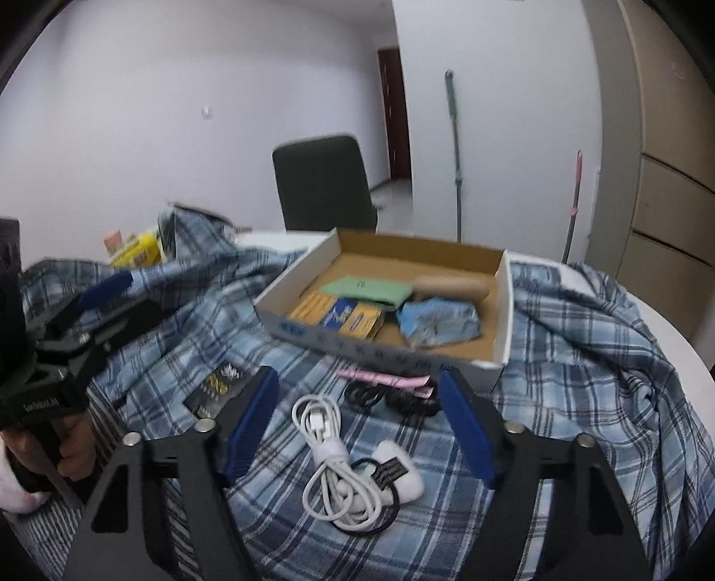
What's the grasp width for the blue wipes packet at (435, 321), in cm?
4.5 cm

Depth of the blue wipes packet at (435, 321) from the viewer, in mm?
244 mm

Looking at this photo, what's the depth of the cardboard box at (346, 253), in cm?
40.9 cm

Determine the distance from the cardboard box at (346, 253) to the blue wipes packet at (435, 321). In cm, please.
20.7 cm

